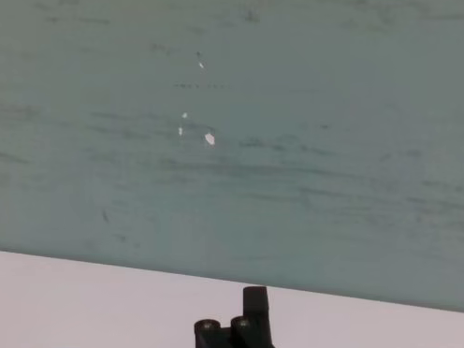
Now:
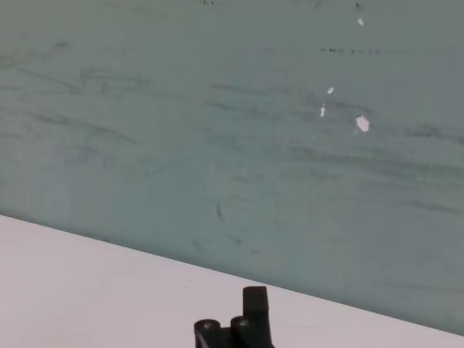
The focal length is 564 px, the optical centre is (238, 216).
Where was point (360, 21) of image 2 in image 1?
[201, 65]
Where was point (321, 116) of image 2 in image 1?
[179, 134]
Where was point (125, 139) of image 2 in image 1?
[19, 161]
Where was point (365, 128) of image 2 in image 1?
[212, 142]
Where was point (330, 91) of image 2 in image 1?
[184, 115]
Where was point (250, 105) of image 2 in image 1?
[123, 128]
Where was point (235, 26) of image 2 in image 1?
[107, 68]
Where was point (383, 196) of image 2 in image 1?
[229, 192]
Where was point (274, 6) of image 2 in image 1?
[136, 53]
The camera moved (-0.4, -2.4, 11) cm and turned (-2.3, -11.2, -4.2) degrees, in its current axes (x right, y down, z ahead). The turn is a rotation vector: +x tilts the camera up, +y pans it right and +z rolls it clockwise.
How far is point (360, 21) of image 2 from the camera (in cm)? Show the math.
Match in image 1: (201, 65)
Lens distortion: small
Corrected for the turn = (201, 65) rotated by (2.3, 11.2, 4.2) degrees = (324, 41)
Parallax in x = 324 - 360 = -36 px
Pixels from centre = 324 - 238 = 86 px
Depth = (focal length * move right - pixels from centre * move ahead) / parallax = (564 * (-0.4) - 86 * 11) / (-36) = (-225.6 - 946) / (-36) = -1171.6 / (-36) = 32.5 cm
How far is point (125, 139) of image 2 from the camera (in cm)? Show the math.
Match in image 1: (19, 161)
Lens distortion: small
Corrected for the turn = (19, 161) rotated by (2.3, 11.2, 4.2) degrees = (143, 130)
Parallax in x = 143 - 125 = 18 px
Pixels from centre = 143 - 238 = -95 px
Depth = (focal length * move right - pixels from centre * move ahead) / parallax = (564 * (-0.4) - (-95) * 11) / 18 = (-225.6 - (-1045)) / 18 = 819.4 / 18 = 45.5 cm
